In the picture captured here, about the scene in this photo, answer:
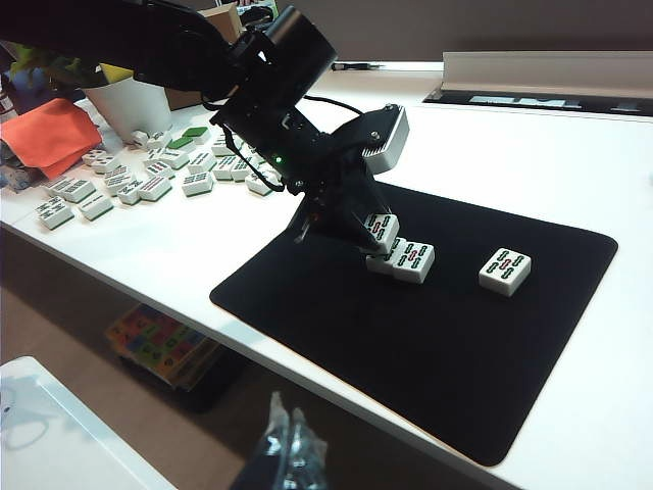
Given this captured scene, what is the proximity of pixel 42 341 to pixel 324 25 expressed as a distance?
1.492m

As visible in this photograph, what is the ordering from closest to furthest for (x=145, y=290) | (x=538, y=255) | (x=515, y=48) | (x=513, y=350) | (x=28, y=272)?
(x=513, y=350) < (x=538, y=255) < (x=145, y=290) < (x=515, y=48) < (x=28, y=272)

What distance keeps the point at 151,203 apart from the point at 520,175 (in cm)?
57.3

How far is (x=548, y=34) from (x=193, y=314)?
2.346 feet

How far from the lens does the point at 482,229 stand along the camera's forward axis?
0.542 m

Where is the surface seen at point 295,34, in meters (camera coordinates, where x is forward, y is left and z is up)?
(0.381, 0.030, 0.171)

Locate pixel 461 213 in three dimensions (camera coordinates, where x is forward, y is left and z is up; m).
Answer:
(0.573, -0.159, 0.037)

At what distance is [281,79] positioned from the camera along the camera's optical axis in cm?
39.3

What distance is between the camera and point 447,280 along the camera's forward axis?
0.490 meters

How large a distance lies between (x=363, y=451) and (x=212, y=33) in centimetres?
103.0

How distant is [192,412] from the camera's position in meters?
1.317

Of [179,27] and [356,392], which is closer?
[179,27]

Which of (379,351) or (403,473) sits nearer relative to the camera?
(379,351)

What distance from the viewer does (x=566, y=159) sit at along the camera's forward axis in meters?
0.617

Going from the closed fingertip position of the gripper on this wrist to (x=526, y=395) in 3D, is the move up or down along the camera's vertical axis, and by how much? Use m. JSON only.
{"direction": "down", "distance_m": 0.085}

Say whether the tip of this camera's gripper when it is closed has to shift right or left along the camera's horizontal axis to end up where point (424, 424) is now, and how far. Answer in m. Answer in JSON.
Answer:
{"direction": "right", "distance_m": 0.083}

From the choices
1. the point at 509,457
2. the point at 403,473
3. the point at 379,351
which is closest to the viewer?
the point at 509,457

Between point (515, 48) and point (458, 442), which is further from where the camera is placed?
point (515, 48)

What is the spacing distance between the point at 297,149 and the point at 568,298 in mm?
290

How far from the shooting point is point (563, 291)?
447 millimetres

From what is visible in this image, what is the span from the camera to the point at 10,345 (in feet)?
5.621

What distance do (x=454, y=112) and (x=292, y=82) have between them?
1.554 ft

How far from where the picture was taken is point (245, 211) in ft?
2.261

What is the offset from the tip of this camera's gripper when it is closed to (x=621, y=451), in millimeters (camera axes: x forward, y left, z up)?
(233, -214, -111)

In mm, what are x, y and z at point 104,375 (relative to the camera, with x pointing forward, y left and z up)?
(1497, 732, -422)

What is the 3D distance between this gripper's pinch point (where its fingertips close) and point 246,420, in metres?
1.270

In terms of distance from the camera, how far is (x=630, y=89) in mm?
717
